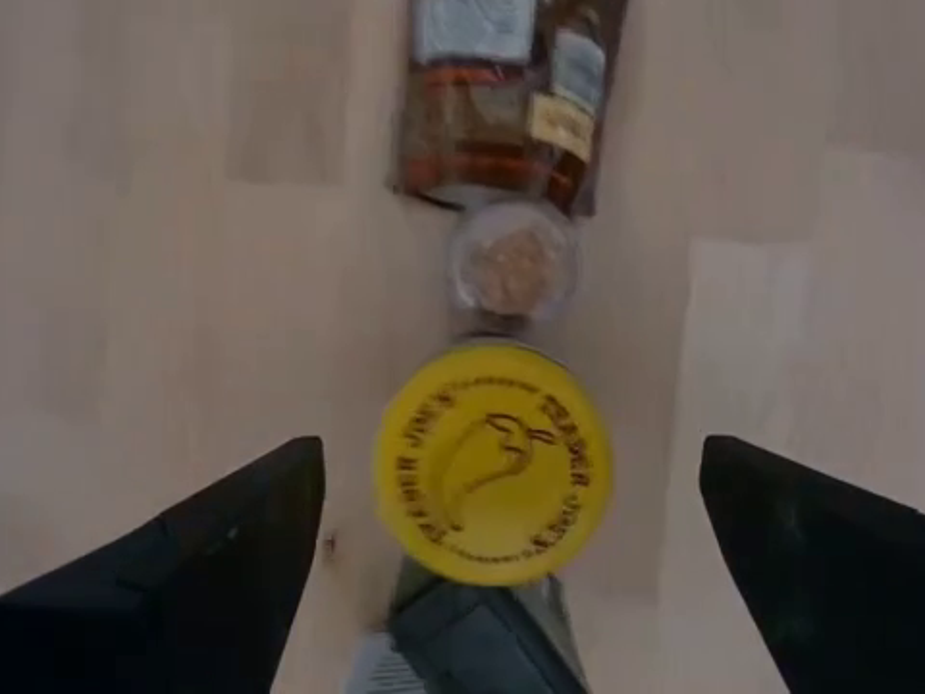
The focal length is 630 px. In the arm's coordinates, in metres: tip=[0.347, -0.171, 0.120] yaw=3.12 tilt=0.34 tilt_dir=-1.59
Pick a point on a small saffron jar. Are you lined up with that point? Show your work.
Small saffron jar: pixel (513, 261)
Spot straight below the gripper: (511, 451)
Error right in the picture ≈ 0.004 m
Error up in the picture ≈ 0.043 m
Picture right, in the arm's axes = (cos(yaw), sin(yaw)) = (cos(3.12), sin(3.12)) = (-1.000, 0.022)
Picture up, in the arm's axes = (-sin(yaw), cos(yaw)) = (-0.022, -1.000)
Move = error right * picture right + error up * picture up = 0.004 * (-1.000, 0.022) + 0.043 * (-0.022, -1.000) = (-0.005, -0.043) m
Goal = tip + move = (0.347, -0.171) + (-0.005, -0.043) = (0.342, -0.214) m
Length of the move = sqrt((-0.005)^2 + (-0.043)^2) = 0.043 m
Lined up (within 0.02 m)? 0.043 >= 0.02, so no
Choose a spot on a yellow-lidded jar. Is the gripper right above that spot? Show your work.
Yellow-lidded jar: pixel (494, 459)
Spot straight below the gripper: (511, 451)
Error right in the picture ≈ -0.004 m
Error up in the picture ≈ -0.002 m
Picture right, in the arm's axes = (cos(yaw), sin(yaw)) = (cos(3.12), sin(3.12)) = (-1.000, 0.022)
Picture up, in the arm's axes = (-sin(yaw), cos(yaw)) = (-0.022, -1.000)
Move = error right * picture right + error up * picture up = -0.004 * (-1.000, 0.022) + (-0.002) * (-0.022, -1.000) = (0.004, 0.002) m
Goal = tip + move = (0.347, -0.171) + (0.004, 0.002) = (0.351, -0.169) m
Length of the move = sqrt(0.004^2 + 0.002^2) = 0.004 m
Lined up (within 0.02 m)? 0.004 < 0.02, so yes
